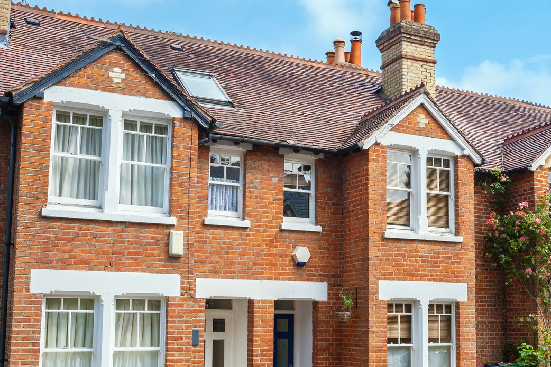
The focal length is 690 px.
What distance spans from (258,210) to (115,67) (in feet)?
12.9

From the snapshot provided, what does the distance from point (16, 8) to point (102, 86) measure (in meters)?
5.52

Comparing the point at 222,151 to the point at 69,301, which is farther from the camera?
the point at 222,151

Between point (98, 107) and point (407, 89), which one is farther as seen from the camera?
point (407, 89)

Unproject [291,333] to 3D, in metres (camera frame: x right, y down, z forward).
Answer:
(0.36, 3.38, 15.38)

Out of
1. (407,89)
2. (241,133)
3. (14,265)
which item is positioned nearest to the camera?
(14,265)

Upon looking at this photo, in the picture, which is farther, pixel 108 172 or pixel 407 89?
pixel 407 89

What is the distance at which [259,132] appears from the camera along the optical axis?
46.6 ft

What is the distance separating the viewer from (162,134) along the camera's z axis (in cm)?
1298

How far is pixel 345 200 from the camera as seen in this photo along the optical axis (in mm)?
14971

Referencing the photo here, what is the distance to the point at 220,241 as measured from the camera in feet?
44.4

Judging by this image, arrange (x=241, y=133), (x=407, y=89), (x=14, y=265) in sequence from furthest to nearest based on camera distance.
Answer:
(x=407, y=89), (x=241, y=133), (x=14, y=265)

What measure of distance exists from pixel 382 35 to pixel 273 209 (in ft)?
21.7

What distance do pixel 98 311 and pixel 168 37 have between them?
28.4ft

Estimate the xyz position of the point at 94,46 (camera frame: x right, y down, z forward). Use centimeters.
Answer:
(-320, -244, 1249)

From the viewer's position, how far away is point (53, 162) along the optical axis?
12.2 meters

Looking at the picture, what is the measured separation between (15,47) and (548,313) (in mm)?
13018

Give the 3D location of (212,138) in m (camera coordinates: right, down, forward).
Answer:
(-1.22, -0.88, 13.47)

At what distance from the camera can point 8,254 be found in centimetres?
1218

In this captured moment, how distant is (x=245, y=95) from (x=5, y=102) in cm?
566

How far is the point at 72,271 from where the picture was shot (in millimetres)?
11809

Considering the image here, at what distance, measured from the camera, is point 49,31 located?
1596cm

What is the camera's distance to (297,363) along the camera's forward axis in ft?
49.0
